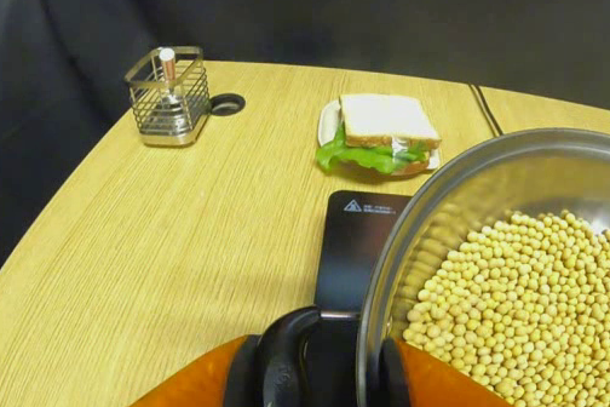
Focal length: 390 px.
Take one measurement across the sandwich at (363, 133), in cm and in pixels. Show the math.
Physical size ≈ 14.6 cm
Opposite edges: (319, 130), (440, 139)
Size in the image = √((440 − 319)² + (139 − 130)²) = 121 px
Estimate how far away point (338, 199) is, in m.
0.336
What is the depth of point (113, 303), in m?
0.281
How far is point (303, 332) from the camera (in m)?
0.141
